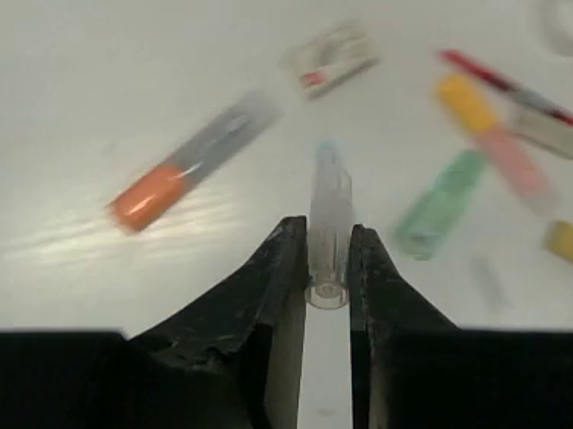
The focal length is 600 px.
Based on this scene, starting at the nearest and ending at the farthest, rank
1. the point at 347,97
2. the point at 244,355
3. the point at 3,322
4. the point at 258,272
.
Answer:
1. the point at 244,355
2. the point at 258,272
3. the point at 3,322
4. the point at 347,97

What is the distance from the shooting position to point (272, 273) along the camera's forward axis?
0.107 meters

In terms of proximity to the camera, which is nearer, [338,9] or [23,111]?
[23,111]

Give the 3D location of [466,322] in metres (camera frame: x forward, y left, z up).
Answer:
(0.405, -0.124, -0.074)

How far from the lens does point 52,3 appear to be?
0.390 meters

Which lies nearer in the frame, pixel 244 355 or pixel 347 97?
pixel 244 355

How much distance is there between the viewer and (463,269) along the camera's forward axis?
408 mm

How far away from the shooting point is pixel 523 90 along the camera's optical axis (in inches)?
16.69

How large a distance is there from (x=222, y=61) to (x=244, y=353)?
351mm

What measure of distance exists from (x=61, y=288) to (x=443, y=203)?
0.826 ft

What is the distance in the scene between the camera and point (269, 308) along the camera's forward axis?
0.092 m

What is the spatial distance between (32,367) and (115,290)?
36.0 cm

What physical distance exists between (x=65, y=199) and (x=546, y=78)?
34.7cm

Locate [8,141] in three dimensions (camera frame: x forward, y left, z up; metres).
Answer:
(0.381, 0.169, 0.045)

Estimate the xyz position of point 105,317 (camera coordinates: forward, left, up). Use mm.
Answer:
(379, 108, -62)

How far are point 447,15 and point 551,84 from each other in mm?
95

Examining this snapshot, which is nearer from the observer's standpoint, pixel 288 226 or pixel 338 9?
pixel 288 226

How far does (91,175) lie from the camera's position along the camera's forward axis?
0.385 m

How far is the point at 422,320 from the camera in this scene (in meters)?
0.085

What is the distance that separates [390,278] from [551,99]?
0.383m

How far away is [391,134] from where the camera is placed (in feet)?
1.342

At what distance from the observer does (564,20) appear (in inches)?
17.05

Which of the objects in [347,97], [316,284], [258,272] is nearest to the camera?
[258,272]
